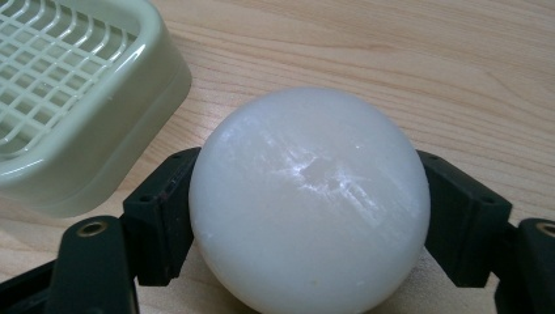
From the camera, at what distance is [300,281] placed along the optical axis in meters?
0.061

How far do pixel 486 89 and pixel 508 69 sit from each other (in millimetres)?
18

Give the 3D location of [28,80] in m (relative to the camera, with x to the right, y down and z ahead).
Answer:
(-0.101, -0.031, 0.115)

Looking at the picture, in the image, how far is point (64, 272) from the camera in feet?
0.171

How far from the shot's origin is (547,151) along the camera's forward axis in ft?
0.379

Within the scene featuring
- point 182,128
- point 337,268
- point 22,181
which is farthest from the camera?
point 182,128

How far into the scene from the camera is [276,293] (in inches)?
2.42

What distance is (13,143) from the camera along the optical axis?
103 millimetres

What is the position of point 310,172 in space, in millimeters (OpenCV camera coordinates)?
(8, 3, 68)

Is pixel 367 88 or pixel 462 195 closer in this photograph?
pixel 462 195

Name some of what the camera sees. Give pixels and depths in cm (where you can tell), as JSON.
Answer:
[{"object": "dish", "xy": [72, 98]}, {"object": "round soap", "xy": [308, 196], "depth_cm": 6.6}]

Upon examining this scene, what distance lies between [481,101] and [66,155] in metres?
0.163

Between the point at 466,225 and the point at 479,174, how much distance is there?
56 millimetres

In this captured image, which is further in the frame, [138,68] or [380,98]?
[380,98]

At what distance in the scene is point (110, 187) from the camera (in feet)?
0.357

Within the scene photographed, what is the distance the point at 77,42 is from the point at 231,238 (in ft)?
0.384

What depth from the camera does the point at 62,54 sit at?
12.0 centimetres

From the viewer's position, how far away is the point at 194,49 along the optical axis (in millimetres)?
141
